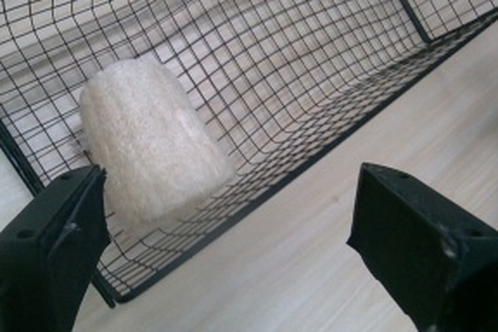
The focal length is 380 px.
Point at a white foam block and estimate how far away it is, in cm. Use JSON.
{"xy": [161, 158], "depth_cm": 17.4}
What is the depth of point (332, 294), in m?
0.272
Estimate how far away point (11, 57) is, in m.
0.219
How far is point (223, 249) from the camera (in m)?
0.248
